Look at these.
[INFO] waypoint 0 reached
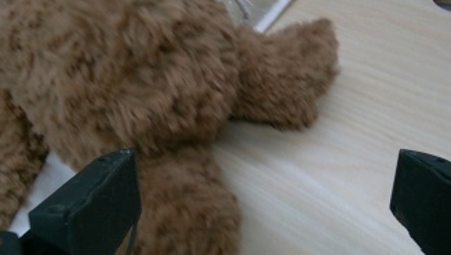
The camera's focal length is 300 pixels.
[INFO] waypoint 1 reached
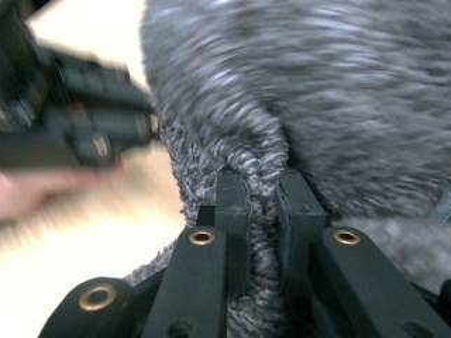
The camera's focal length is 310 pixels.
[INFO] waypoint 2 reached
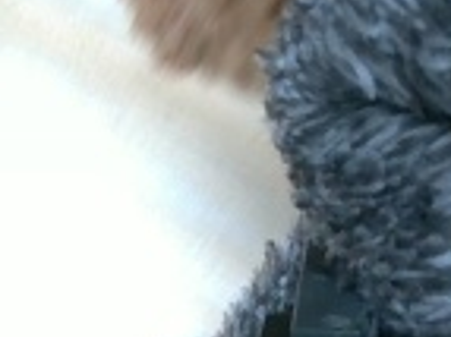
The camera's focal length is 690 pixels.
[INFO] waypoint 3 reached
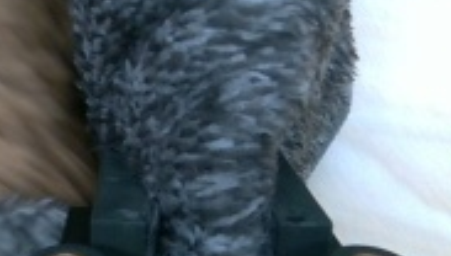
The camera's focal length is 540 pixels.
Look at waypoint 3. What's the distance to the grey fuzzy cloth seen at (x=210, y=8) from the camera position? 3.1 inches
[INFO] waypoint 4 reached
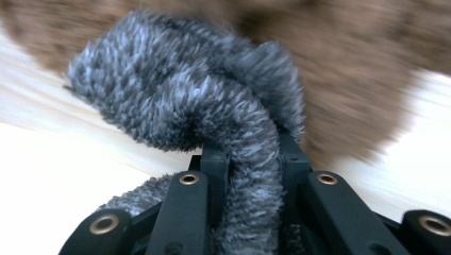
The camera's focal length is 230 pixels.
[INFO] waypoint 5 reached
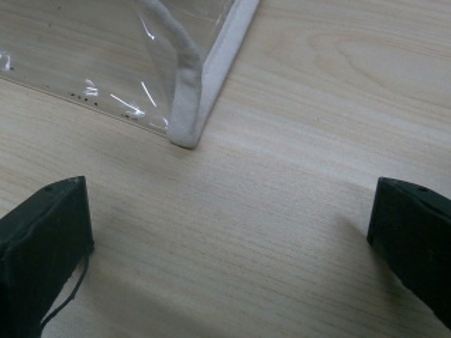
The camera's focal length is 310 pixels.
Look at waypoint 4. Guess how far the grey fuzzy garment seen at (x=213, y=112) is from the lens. 3.0 inches
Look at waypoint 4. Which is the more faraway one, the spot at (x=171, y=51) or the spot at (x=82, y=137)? the spot at (x=82, y=137)
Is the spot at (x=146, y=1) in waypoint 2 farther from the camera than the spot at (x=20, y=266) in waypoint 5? yes
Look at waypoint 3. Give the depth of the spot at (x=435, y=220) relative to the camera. 6.3 inches
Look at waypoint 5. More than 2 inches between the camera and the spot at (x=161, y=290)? yes
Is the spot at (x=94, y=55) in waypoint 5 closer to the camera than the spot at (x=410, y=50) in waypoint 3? yes
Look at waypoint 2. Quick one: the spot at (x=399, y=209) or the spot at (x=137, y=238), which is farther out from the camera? the spot at (x=137, y=238)
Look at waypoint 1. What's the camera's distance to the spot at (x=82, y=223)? 8.6 inches
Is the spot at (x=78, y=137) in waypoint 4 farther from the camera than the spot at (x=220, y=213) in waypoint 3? yes
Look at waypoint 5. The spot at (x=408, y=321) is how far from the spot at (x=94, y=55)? 6.1 inches
